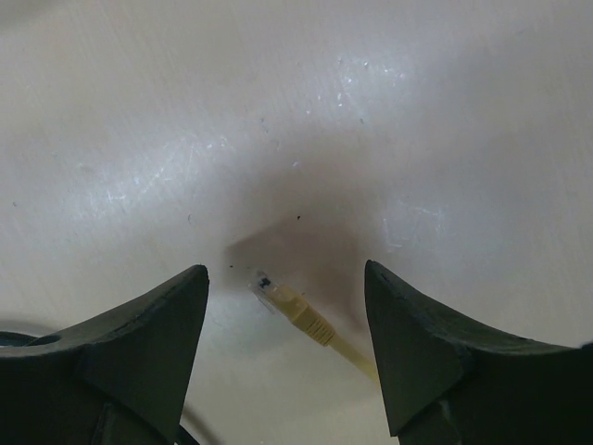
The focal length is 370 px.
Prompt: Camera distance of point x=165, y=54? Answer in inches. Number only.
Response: 6

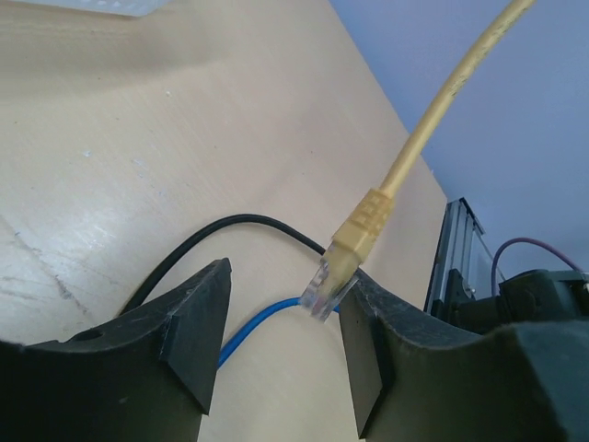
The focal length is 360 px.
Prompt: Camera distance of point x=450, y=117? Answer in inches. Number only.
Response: 25

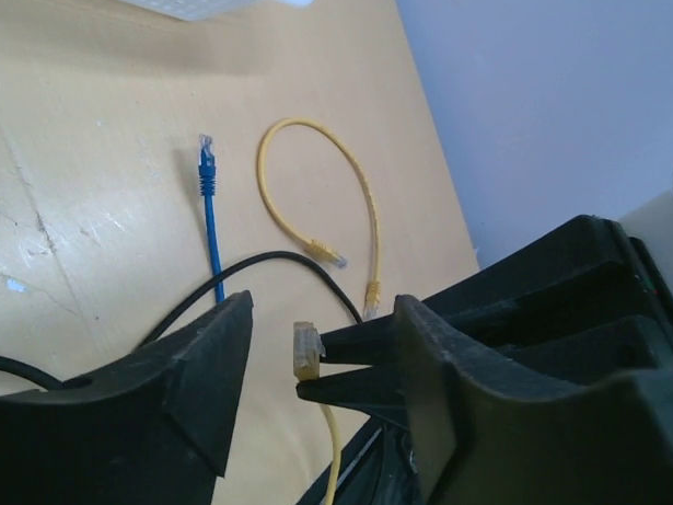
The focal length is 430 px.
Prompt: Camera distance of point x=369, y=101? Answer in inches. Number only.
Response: 21

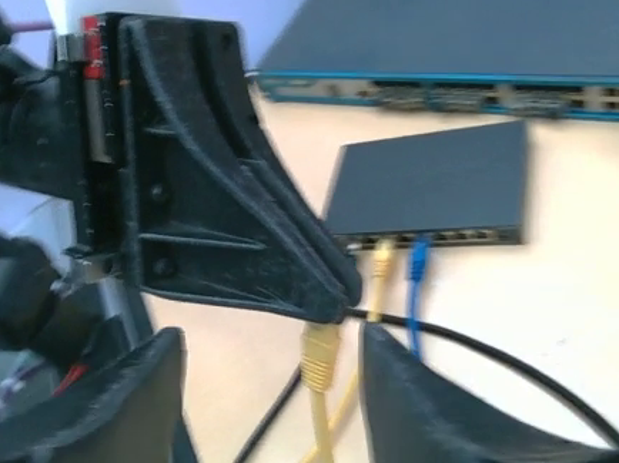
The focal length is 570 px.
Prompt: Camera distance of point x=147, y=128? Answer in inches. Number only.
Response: 8

